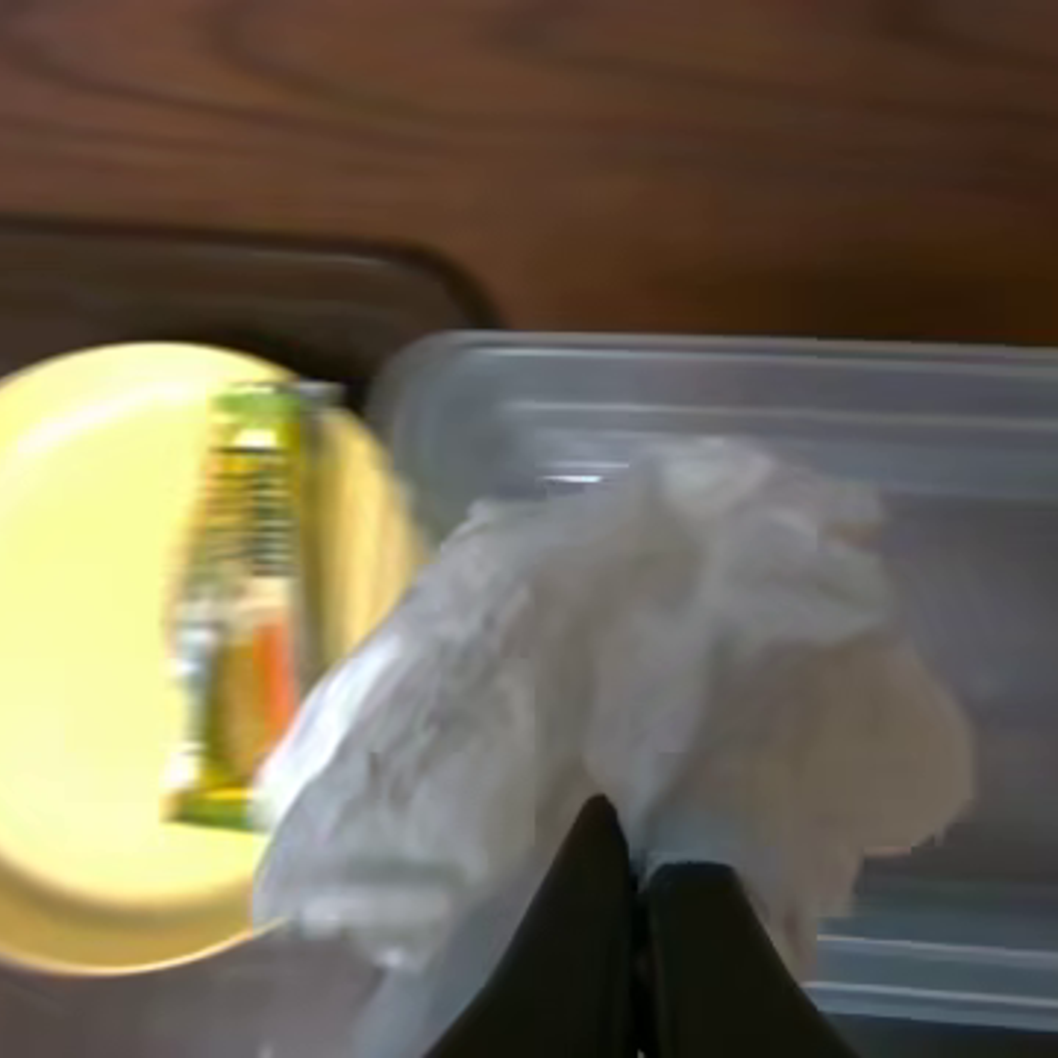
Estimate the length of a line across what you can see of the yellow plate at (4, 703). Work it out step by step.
Physical size: about 18.1 cm
Opposite edges: (32, 964), (54, 362)
Size in the image = sqrt((54 - 32)^2 + (964 - 362)^2) = 602 px
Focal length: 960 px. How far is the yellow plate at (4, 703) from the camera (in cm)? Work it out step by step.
Depth = focal length * physical size / size in the image = 960 * 18.1 / 602 = 28.9 cm
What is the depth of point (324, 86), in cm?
34.0
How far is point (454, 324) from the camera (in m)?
0.312
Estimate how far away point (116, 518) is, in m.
0.308
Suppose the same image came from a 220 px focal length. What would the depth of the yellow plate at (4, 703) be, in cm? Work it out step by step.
Depth = focal length * physical size / size in the image = 220 * 18.1 / 602 = 6.6 cm
